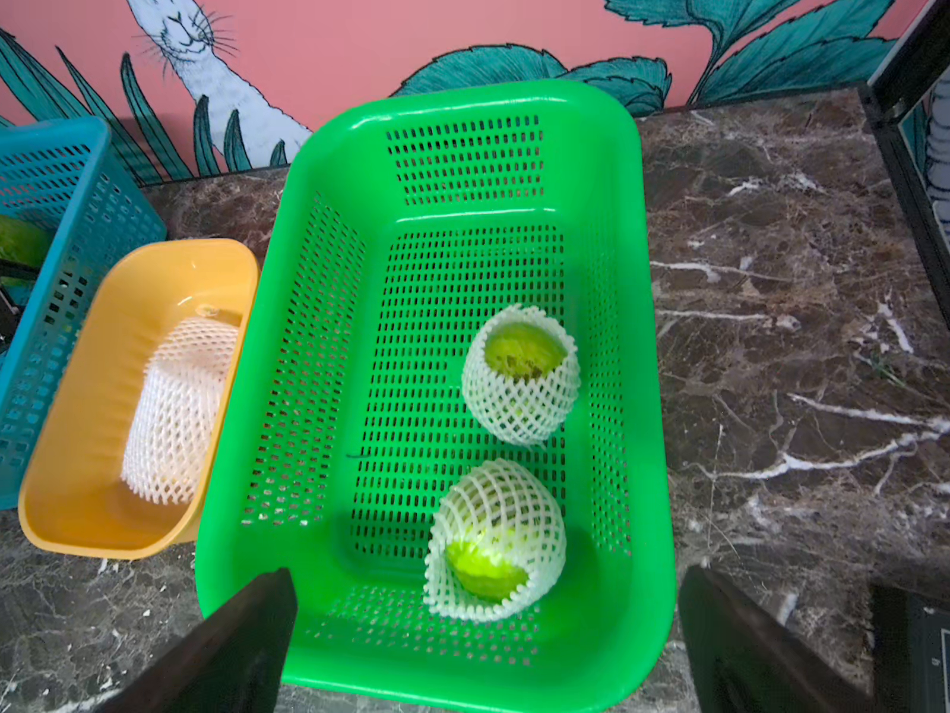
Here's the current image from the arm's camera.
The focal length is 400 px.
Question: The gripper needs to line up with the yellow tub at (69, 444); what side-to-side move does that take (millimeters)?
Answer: Left by 345 mm

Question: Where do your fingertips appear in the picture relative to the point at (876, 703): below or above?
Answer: Above

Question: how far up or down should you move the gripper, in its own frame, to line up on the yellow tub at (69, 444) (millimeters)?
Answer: Down by 115 mm

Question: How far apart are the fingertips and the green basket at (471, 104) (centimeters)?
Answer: Around 32.3 cm

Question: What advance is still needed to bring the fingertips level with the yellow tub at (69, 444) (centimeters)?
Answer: Around 20.5 cm

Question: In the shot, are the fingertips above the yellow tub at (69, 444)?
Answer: No

